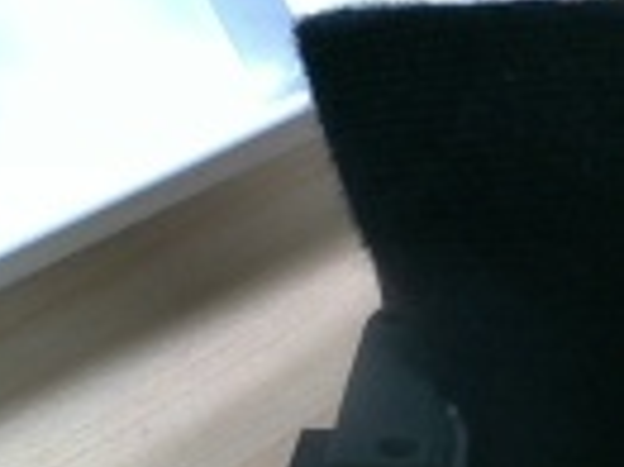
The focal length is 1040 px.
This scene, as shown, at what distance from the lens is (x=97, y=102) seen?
216mm

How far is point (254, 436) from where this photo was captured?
218 millimetres

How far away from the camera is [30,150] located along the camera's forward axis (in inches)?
8.42

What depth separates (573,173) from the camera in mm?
75

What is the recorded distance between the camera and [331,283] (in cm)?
22.3

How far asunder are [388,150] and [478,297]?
1.4cm

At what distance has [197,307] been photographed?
218 millimetres

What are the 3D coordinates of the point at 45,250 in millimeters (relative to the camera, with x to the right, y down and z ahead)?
(-36, 3, 151)

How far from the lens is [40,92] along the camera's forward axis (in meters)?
0.215

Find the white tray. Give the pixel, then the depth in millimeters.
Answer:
(59, 240), 149 millimeters

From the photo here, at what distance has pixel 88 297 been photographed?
0.215 metres

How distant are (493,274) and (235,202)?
144mm

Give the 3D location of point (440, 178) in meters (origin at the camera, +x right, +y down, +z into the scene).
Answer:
(0.010, -0.004, 0.078)

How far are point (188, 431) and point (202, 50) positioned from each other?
0.078 metres

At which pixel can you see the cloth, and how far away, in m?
(588, 192), 0.076 m

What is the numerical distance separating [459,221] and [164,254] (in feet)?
0.475
